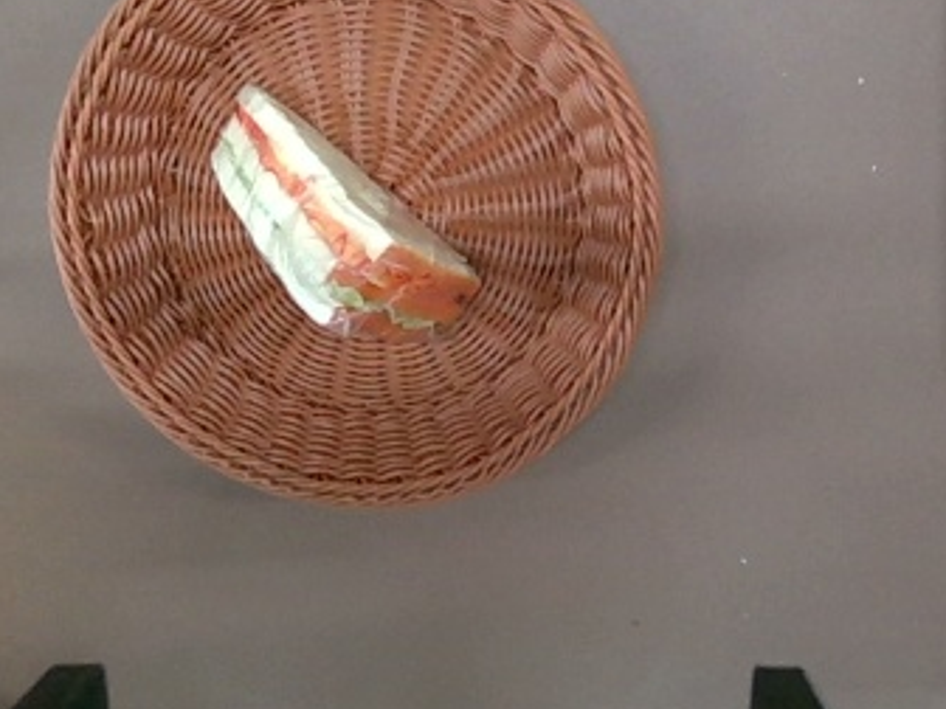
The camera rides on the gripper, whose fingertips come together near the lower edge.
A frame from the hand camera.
**Are the jaws nearer the basket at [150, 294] or the sandwich?**
The sandwich

